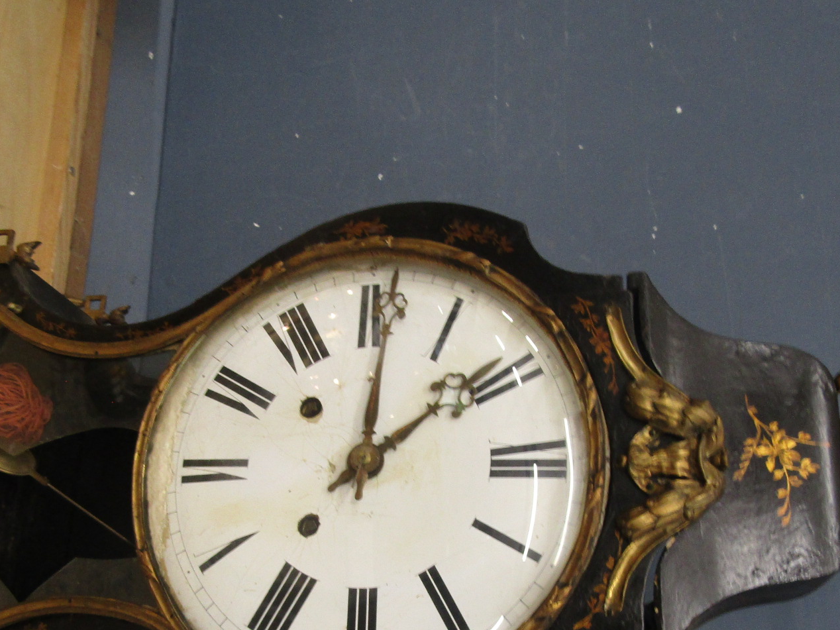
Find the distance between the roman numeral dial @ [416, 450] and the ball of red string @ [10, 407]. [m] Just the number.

0.256

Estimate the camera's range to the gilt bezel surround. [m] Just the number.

0.721

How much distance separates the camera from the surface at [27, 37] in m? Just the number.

1.040

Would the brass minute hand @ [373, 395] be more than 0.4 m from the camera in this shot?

yes

